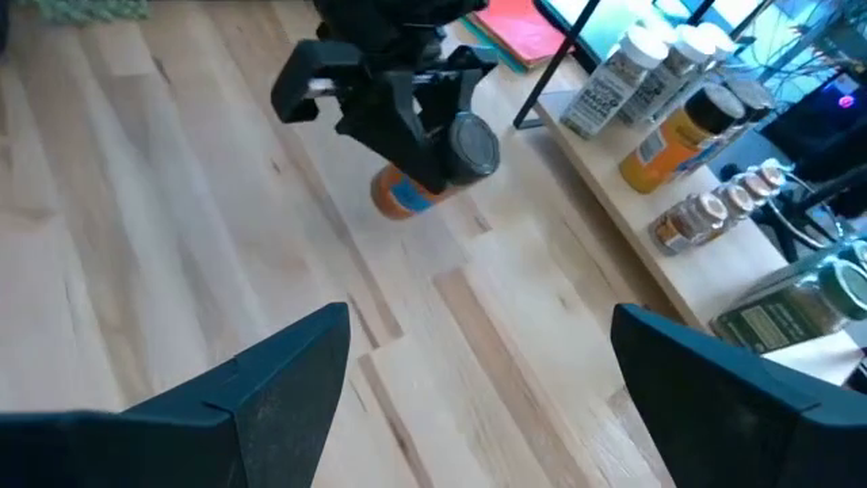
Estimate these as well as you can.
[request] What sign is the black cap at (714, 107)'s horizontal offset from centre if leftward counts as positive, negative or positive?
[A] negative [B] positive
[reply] A
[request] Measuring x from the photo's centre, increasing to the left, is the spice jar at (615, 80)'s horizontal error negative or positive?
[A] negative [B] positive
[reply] A
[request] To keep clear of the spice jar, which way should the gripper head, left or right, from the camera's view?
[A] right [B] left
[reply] B
